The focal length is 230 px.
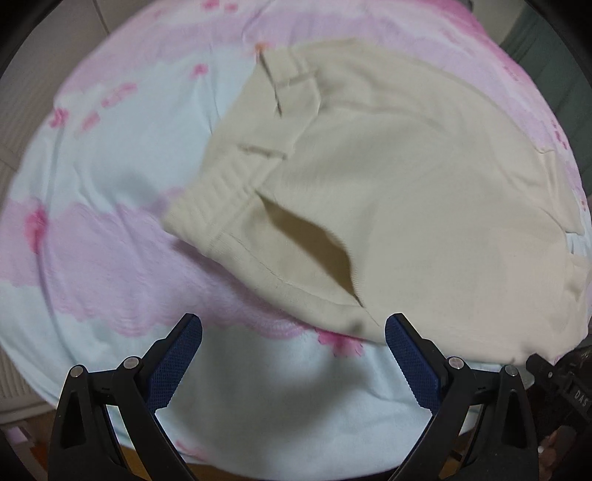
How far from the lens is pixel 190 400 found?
0.463ft

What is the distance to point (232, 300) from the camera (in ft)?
0.554

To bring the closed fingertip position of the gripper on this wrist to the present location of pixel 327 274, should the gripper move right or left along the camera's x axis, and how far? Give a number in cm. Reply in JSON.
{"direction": "right", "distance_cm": 2.4}

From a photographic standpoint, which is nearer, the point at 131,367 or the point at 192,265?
the point at 131,367

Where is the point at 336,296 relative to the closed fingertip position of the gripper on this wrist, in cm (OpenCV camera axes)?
(3.0, -0.4, 2.5)

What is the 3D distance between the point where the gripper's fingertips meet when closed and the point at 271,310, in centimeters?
4.1

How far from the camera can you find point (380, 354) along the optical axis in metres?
0.155

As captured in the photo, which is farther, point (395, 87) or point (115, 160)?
point (395, 87)

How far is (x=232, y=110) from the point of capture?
197 millimetres

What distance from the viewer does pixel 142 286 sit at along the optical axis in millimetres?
167

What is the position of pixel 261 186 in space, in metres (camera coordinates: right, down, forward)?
(-0.022, -0.045, 0.151)

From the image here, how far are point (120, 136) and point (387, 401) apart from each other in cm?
36.6

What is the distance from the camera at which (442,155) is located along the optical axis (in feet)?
0.631

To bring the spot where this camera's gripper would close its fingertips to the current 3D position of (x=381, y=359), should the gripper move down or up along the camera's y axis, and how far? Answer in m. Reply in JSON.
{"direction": "down", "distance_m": 0.048}

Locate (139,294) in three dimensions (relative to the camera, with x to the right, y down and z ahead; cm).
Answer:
(-13.5, 3.8, 16.5)

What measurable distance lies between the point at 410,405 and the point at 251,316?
15.5 centimetres

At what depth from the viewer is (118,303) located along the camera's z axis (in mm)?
159

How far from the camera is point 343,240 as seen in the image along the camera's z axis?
0.503 ft

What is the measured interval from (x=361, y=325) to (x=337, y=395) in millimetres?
58

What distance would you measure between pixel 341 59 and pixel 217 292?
1.009 ft

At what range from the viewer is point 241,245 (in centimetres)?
14.4

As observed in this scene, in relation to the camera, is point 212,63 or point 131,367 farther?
point 212,63

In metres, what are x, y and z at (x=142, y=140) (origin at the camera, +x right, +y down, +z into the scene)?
(-0.156, -0.116, 0.178)

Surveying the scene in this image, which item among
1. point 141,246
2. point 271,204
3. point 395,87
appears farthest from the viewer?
point 395,87

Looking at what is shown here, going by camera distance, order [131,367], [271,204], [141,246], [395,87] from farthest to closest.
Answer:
[395,87] → [141,246] → [271,204] → [131,367]

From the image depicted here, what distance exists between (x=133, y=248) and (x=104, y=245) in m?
0.039

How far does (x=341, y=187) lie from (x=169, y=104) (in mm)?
213
